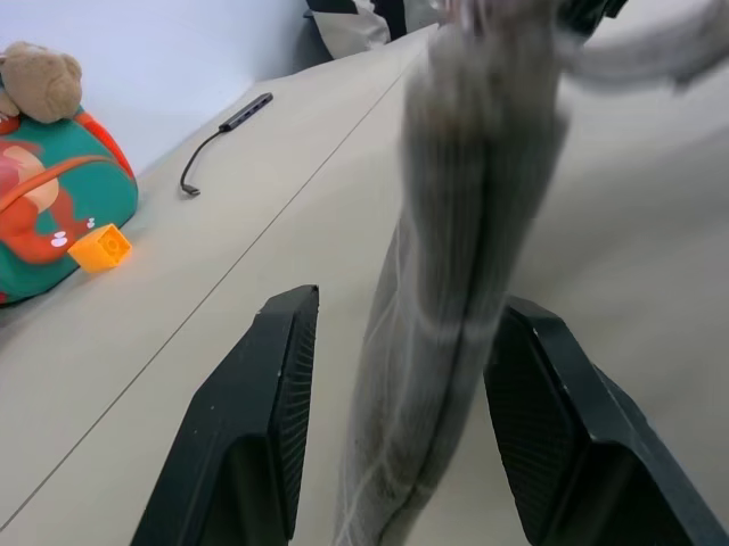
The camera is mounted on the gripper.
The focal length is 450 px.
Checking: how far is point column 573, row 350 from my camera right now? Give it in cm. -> 7.0
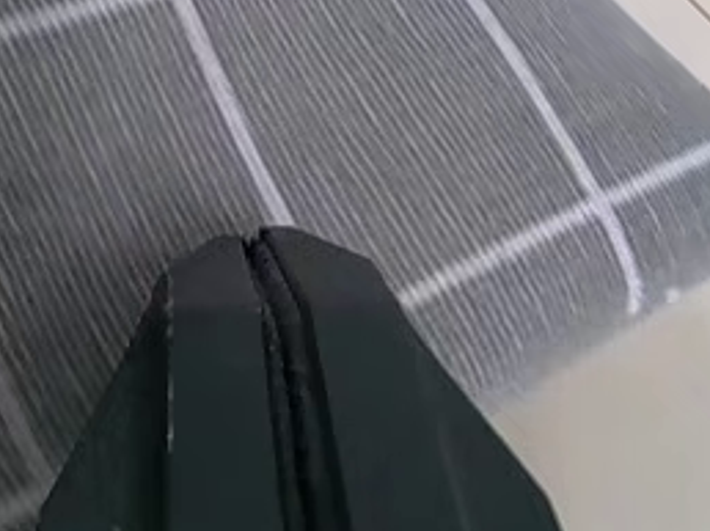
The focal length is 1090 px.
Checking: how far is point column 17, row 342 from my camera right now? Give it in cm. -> 8.8
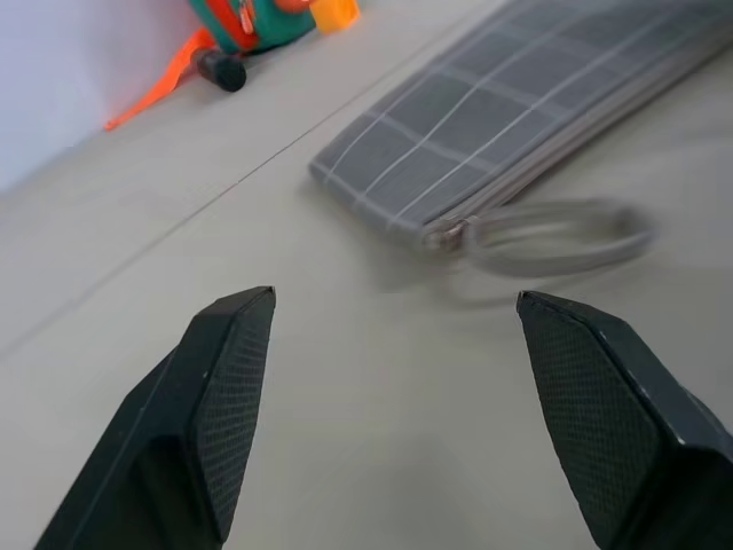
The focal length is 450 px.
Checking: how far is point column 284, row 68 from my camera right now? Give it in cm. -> 44.4
